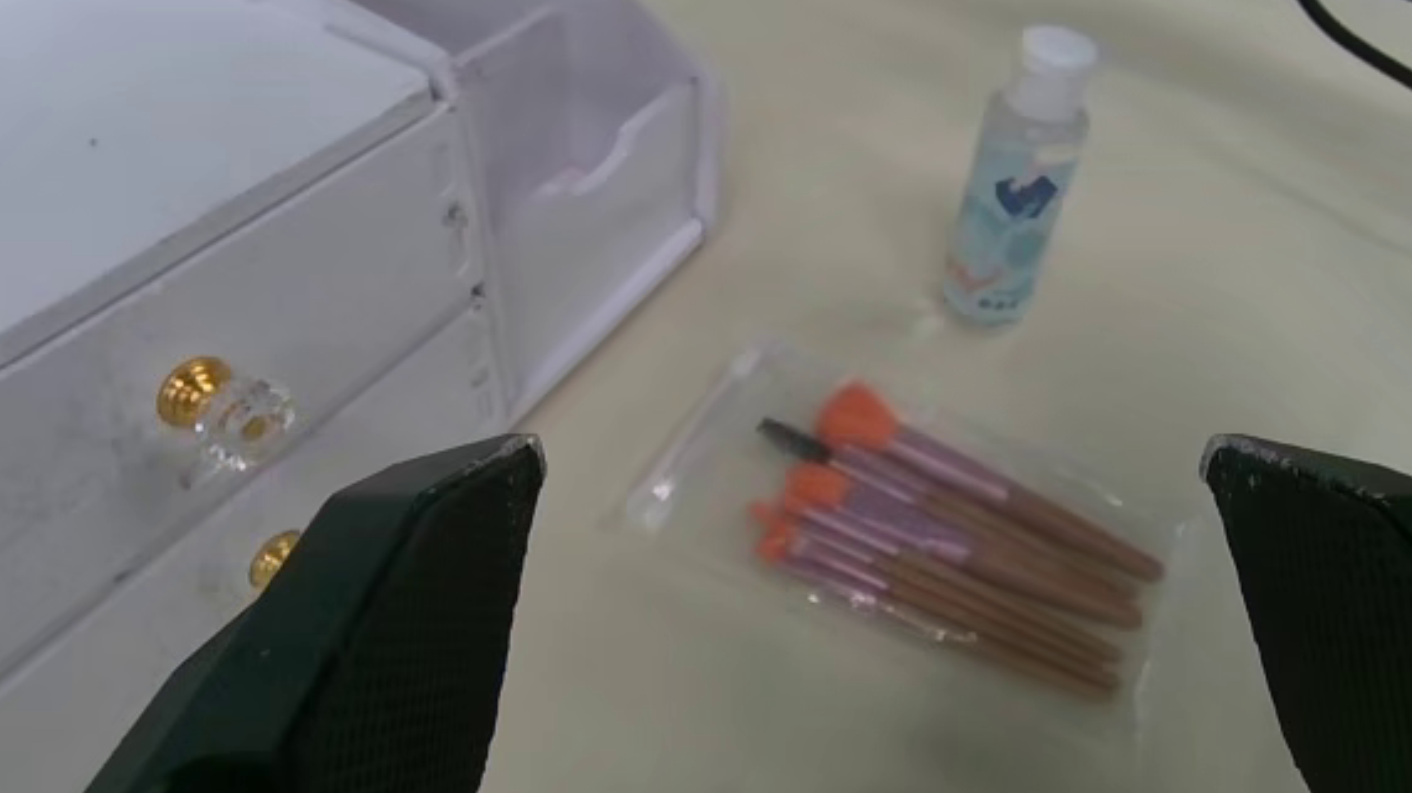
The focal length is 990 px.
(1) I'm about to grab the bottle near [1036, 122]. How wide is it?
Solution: 2.9 cm.
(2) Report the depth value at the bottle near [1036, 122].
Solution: 28.8 cm.
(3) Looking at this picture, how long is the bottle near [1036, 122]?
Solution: 9.7 cm.
